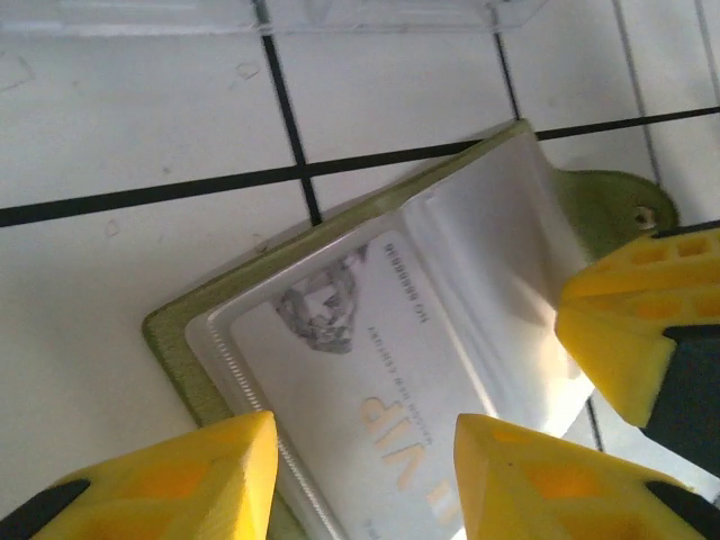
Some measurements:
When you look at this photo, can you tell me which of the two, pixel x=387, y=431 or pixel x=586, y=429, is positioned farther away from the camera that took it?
Pixel x=586, y=429.

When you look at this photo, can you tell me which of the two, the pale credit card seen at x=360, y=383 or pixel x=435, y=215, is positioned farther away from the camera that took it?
Pixel x=435, y=215.

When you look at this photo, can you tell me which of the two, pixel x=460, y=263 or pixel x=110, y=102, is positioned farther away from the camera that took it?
Pixel x=460, y=263.

